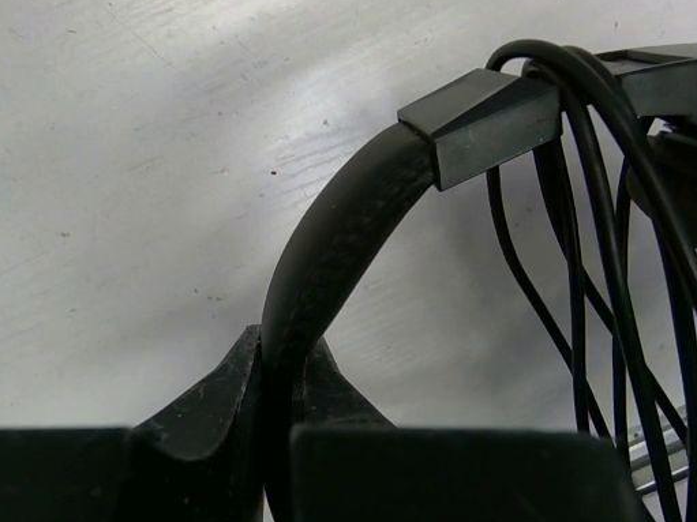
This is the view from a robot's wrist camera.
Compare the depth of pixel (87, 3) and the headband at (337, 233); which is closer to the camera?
headband at (337, 233)
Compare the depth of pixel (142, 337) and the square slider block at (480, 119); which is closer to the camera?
square slider block at (480, 119)
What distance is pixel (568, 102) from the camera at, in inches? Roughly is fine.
4
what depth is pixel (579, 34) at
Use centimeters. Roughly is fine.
19
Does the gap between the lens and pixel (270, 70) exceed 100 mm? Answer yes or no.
Yes.
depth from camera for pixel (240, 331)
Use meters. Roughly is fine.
0.20
